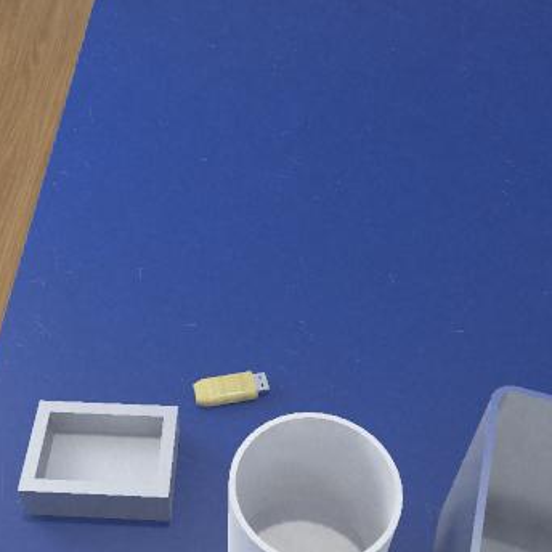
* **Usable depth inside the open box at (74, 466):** 2.1 cm
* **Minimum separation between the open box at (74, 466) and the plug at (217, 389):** 2.2 cm
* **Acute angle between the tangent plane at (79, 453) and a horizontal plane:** 0°
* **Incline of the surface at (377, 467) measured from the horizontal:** 90°
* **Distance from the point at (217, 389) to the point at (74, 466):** 10.5 cm
